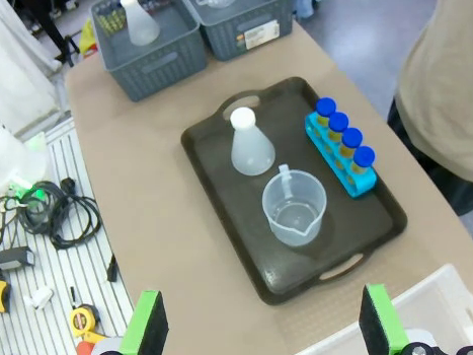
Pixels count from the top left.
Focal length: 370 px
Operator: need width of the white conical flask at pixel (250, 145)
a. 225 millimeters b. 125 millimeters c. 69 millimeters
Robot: c
